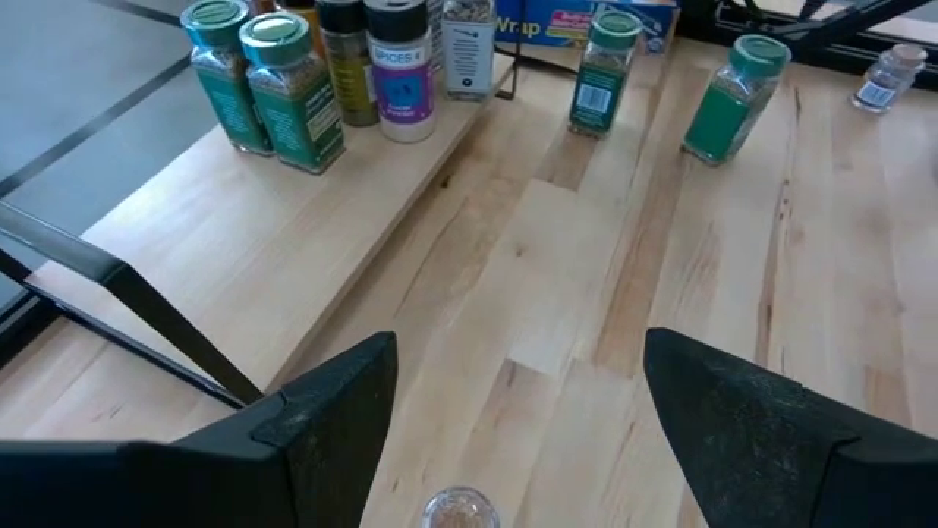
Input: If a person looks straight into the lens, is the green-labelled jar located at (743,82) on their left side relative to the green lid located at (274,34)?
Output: Yes.
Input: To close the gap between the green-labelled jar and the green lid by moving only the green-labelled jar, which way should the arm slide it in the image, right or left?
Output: Left.
